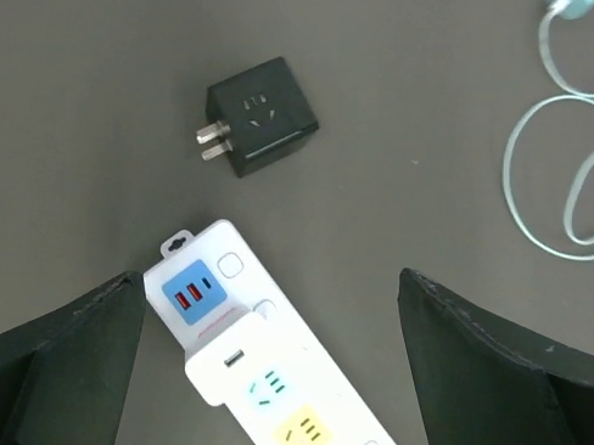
Ranking the surface at (x=528, y=369) and the surface at (x=223, y=133) by depth, the farther comes out as the surface at (x=223, y=133).
In terms of distance to the camera, between the surface at (x=331, y=207) and the surface at (x=561, y=441) the larger belongs to the surface at (x=331, y=207).
Of the surface at (x=105, y=326) and the surface at (x=116, y=248), the camera is farther from the surface at (x=116, y=248).
In this image, the depth of the surface at (x=385, y=437) is roughly 34.6 cm.
The direct distance between the surface at (x=223, y=133) and the surface at (x=528, y=369) works out to 29.2 cm.
